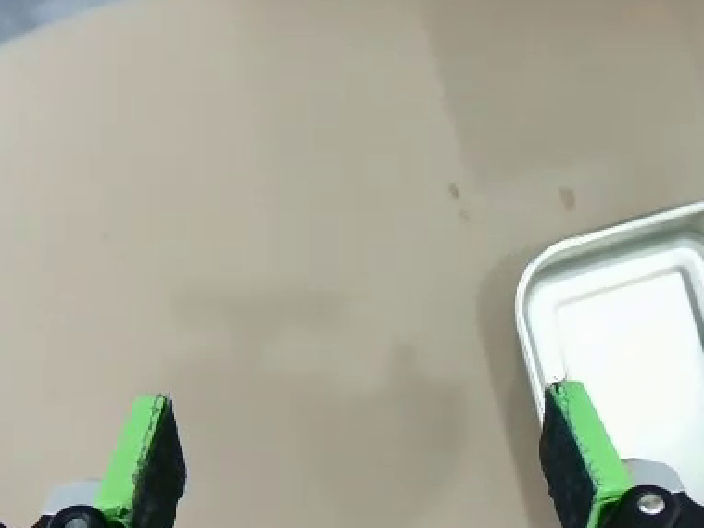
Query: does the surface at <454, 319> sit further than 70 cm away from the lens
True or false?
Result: false
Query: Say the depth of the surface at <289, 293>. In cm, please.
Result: 34.1
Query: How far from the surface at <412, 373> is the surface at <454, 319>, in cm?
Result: 3.4
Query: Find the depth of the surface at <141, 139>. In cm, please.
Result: 36.2
